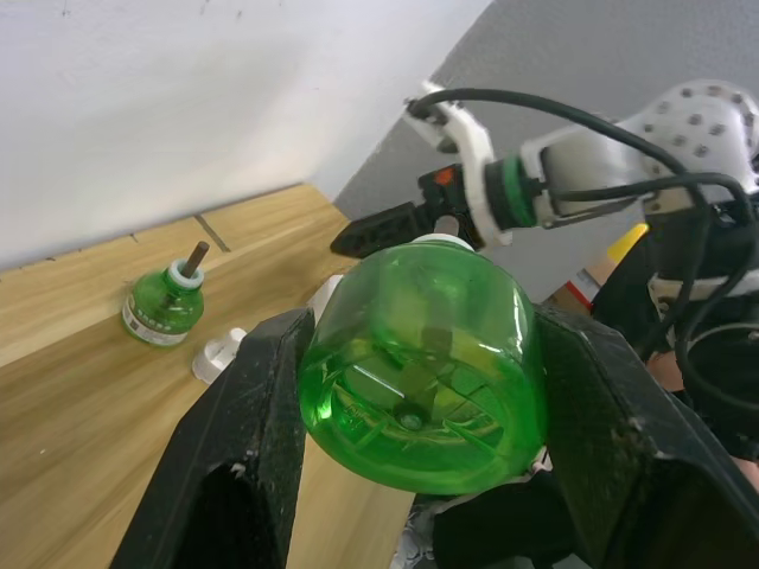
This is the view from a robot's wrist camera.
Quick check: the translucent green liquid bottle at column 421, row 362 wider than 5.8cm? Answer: no
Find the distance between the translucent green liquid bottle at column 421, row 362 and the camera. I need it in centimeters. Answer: The translucent green liquid bottle at column 421, row 362 has a depth from the camera of 7.8cm.
